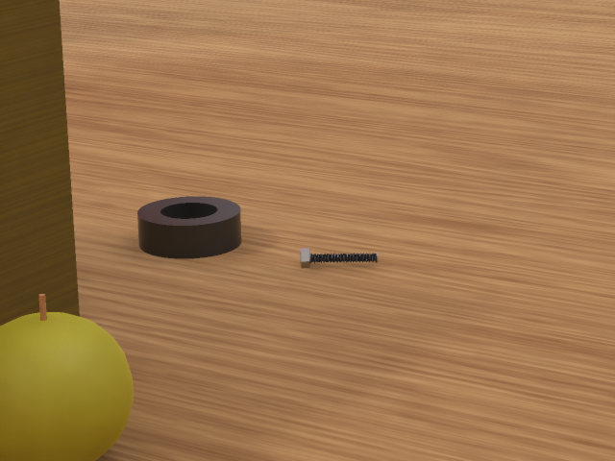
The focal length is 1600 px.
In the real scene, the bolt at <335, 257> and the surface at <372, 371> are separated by 15 centimetres, point to point.
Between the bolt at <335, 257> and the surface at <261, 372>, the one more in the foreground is the surface at <261, 372>.
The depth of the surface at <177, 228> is 87 centimetres.
